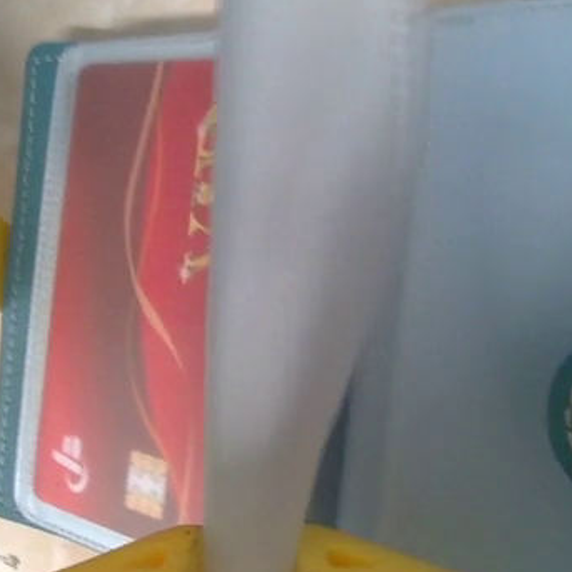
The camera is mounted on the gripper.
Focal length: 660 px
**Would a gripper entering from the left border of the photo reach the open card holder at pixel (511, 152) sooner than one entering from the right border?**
no

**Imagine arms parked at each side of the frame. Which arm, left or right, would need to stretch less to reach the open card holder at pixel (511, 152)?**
right

